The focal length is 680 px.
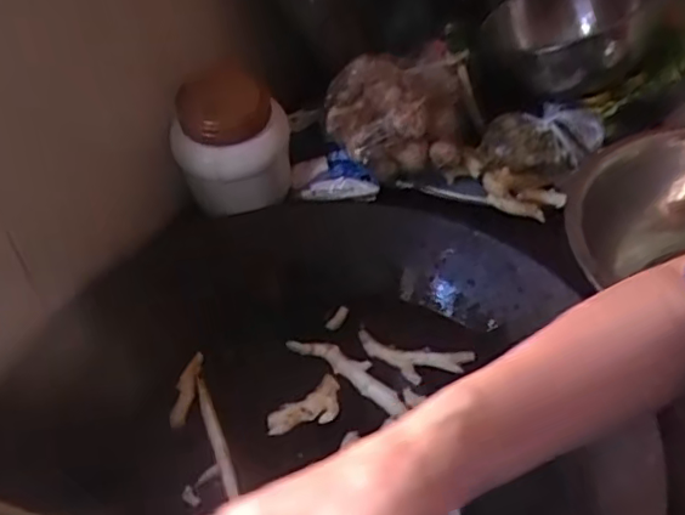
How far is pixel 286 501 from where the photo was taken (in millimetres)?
274

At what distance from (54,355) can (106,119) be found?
30.1 centimetres

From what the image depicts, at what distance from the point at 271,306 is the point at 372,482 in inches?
21.09

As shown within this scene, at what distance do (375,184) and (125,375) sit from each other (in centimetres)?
36.4

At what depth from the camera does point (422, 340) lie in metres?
0.77

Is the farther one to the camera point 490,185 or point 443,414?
point 490,185

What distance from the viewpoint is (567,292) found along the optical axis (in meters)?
0.74

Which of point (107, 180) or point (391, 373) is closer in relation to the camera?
point (391, 373)

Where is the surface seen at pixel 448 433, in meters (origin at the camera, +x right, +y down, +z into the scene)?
(0.046, 0.077, 0.297)

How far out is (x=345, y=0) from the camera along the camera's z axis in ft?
2.90

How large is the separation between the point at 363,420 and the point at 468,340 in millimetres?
151

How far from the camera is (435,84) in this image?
2.643ft

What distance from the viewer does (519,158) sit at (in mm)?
771

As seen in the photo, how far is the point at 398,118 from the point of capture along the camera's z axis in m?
0.78

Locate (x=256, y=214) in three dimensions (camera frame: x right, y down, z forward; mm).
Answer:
(-103, -52, 820)

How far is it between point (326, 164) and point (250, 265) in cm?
16.5

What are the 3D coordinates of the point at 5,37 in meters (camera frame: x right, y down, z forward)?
(-0.305, -0.200, 0.615)

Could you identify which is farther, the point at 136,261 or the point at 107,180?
the point at 107,180

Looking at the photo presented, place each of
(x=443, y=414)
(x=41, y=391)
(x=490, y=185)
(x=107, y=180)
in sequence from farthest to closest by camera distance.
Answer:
(x=107, y=180), (x=490, y=185), (x=41, y=391), (x=443, y=414)

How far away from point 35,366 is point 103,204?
0.30m

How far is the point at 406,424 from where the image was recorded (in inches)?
12.11

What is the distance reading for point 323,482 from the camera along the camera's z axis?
0.28 meters

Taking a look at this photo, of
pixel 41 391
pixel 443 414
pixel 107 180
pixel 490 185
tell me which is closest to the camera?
pixel 443 414
